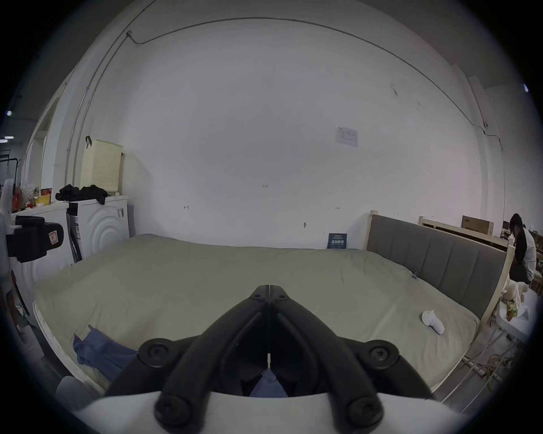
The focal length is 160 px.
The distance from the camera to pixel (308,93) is 112.1cm.
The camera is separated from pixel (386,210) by 129.2cm.
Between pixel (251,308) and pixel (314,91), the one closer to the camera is pixel (251,308).
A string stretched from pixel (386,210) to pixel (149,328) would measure 181.0cm.
